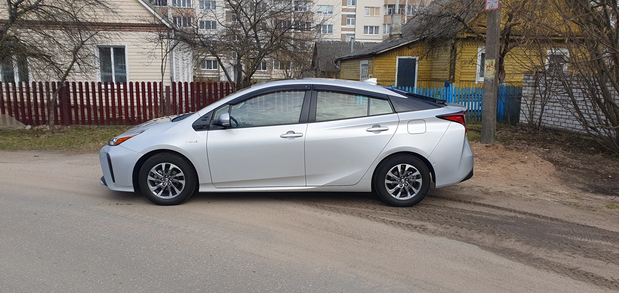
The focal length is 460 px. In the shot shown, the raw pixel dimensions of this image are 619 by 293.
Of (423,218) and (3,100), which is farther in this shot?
(3,100)

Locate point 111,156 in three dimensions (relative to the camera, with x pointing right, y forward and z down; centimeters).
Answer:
(-246, 575, 13)

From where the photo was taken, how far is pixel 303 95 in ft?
19.5

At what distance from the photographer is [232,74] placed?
3975 centimetres

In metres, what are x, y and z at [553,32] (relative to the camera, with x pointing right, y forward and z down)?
(4.65, 8.81, -2.18)

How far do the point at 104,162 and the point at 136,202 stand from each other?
64cm

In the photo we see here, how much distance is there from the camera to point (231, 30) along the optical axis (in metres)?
14.0

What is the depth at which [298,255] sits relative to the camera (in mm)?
4363

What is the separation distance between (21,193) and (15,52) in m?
6.86

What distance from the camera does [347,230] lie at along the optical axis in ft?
16.5

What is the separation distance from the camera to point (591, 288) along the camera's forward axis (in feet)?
12.4

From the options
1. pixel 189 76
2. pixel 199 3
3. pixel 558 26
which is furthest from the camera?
pixel 189 76

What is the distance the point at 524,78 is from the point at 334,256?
11439 mm

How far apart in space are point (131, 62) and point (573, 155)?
54.2ft

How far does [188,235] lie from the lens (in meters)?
4.79

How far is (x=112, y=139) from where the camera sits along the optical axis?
20.1ft

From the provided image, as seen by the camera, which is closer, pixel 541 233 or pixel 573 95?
pixel 541 233

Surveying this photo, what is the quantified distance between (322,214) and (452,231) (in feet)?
4.96

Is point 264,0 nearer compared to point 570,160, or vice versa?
point 570,160

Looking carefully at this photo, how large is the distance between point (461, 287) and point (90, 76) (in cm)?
1816

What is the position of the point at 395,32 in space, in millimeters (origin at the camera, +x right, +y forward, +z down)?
(5771, 30844, -7579)

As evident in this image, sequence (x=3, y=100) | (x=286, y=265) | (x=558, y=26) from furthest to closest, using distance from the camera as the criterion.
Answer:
(x=3, y=100)
(x=558, y=26)
(x=286, y=265)

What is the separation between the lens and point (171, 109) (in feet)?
48.3
